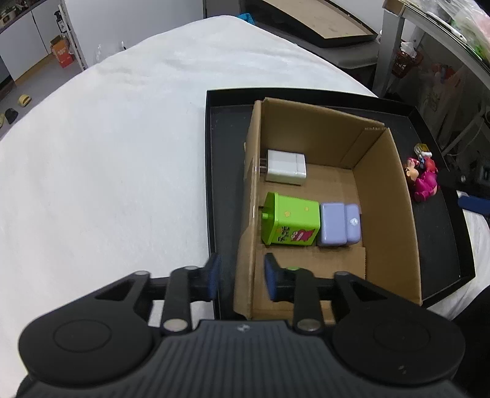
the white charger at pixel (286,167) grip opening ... 4.5cm
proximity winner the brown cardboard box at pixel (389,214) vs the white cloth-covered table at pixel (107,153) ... the brown cardboard box
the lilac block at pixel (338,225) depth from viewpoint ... 21.0cm
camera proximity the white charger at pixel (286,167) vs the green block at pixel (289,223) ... the green block
